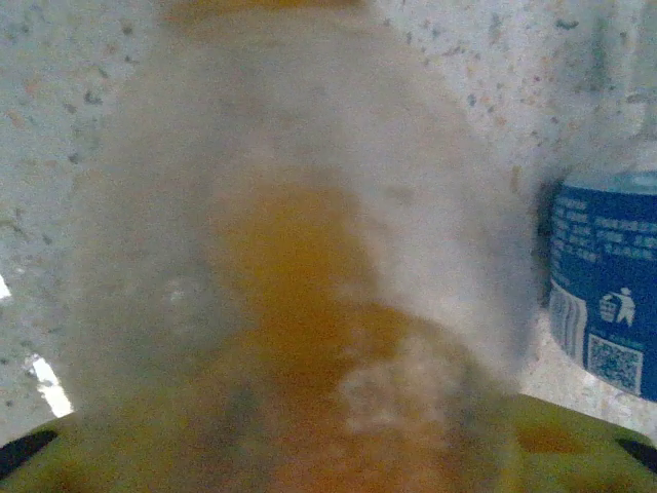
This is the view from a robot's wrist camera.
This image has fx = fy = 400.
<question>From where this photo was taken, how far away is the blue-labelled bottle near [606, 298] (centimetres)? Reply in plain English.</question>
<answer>From the viewpoint of this photo, the blue-labelled bottle near [606, 298] is 9.3cm away.</answer>
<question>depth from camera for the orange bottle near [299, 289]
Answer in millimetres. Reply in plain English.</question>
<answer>Measured from the camera, the orange bottle near [299, 289] is 97mm away.</answer>
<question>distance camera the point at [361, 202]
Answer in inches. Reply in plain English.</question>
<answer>Looking through the camera, the point at [361, 202] is about 3.9in away.</answer>
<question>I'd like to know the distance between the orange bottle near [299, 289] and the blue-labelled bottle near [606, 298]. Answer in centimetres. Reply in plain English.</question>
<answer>Measured point to point, the orange bottle near [299, 289] and the blue-labelled bottle near [606, 298] are 7.3cm apart.</answer>
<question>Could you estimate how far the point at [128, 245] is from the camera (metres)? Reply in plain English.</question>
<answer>The point at [128, 245] is at a depth of 0.084m.</answer>
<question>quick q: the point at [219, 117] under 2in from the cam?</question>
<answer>no</answer>
